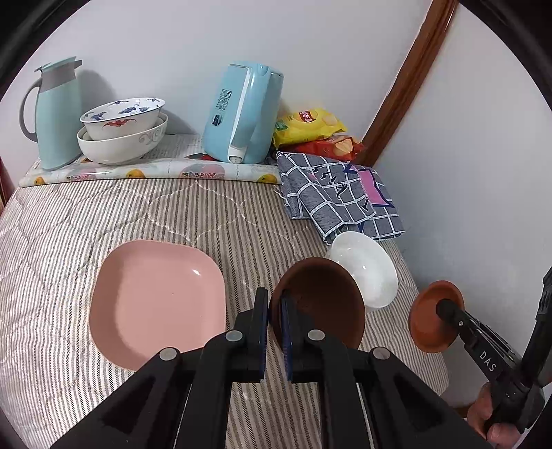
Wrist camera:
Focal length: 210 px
measured depth of the spot at (206,322) ... 0.21 meters
the spot at (242,189) depth estimate ... 0.37 meters
depth at the spot at (361,228) ... 0.39 meters
the spot at (415,334) distance from viewpoint ... 0.16 meters
deeper object, the spot at (326,269) vs the spot at (337,214) ... the spot at (337,214)
